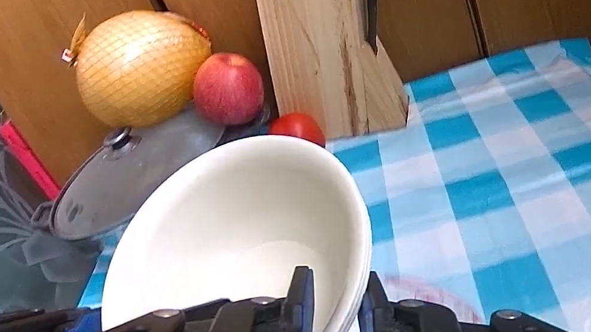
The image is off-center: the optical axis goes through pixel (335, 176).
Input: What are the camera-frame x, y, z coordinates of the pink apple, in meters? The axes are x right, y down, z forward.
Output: (-0.111, -0.096, 0.470)
